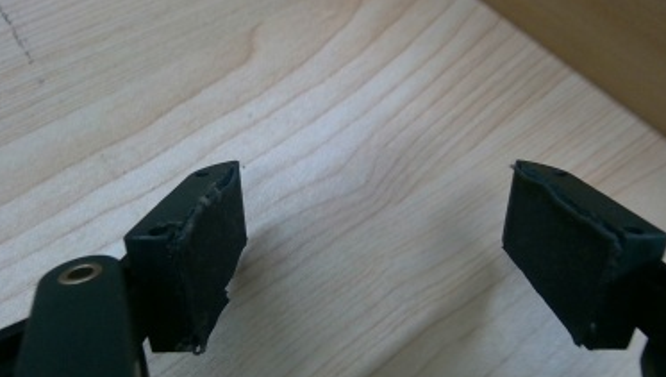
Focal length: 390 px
In the real scene, the point at (381, 199) and the point at (457, 317) are separated by 3.8 centimeters, point to point.
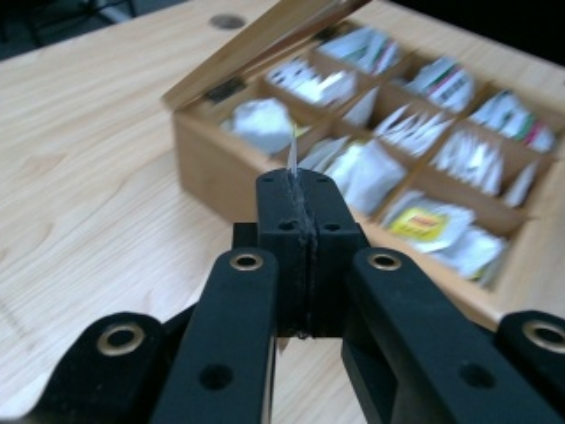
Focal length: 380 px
In the real scene, the point at (207, 89) and the point at (299, 106) are separated by 6.9 centimeters, point to point.
